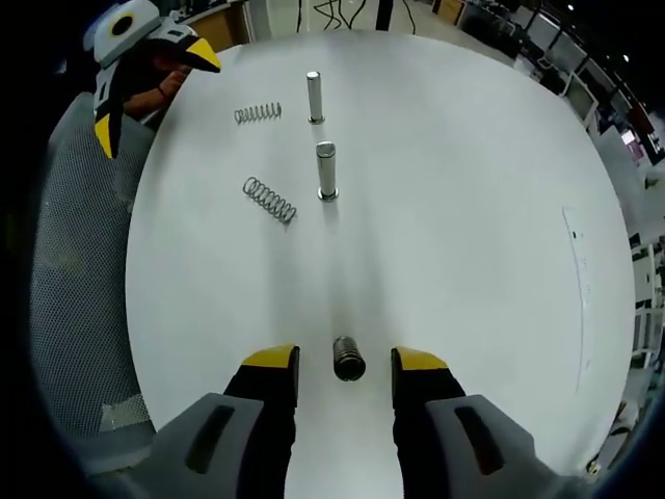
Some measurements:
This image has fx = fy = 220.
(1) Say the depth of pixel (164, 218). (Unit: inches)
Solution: approximately 6.7in
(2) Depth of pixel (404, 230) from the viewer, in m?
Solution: approximately 0.174m
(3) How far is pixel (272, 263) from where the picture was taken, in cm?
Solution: approximately 16.5cm
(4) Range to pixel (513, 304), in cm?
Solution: approximately 16.2cm
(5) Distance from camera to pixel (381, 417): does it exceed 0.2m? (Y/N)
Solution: N
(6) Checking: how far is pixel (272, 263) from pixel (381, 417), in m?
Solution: approximately 0.152m
